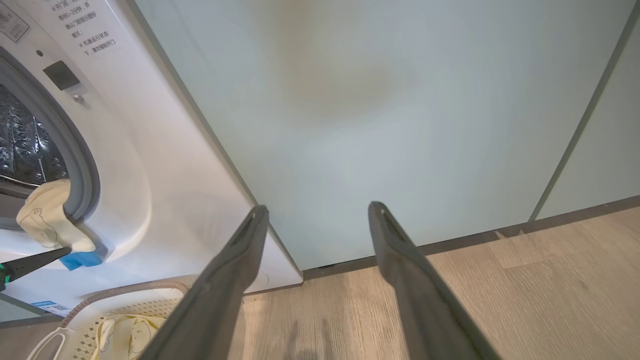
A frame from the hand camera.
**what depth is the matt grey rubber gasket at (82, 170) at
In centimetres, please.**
29.0 centimetres

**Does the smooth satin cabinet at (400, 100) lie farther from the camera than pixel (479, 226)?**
nope

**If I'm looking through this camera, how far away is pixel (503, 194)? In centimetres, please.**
36.6 centimetres

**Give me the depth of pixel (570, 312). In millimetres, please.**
385 millimetres

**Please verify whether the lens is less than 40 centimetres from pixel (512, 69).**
yep

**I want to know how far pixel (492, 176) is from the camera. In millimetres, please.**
337 millimetres

